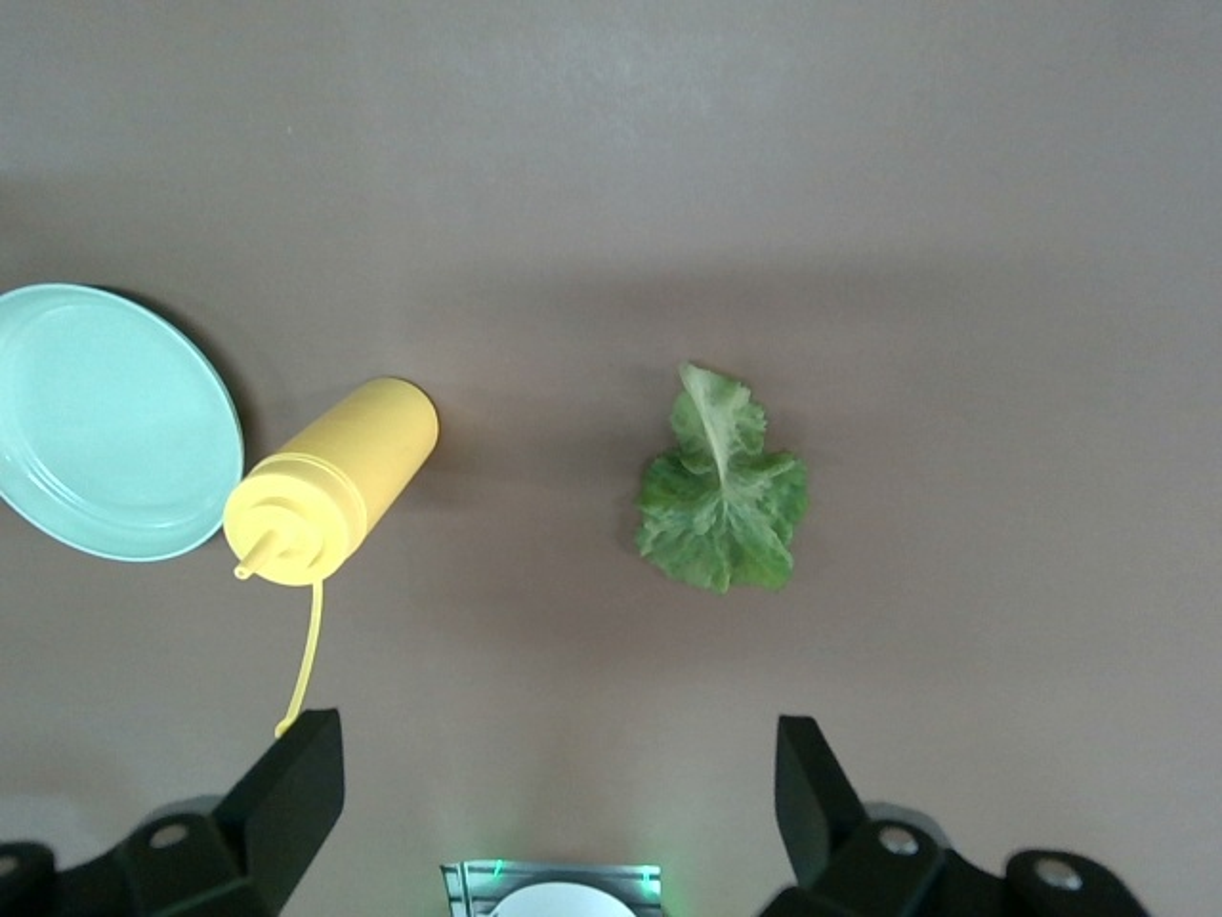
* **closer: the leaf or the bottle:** the bottle
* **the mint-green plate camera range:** 52.0 cm
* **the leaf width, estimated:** 10.9 cm
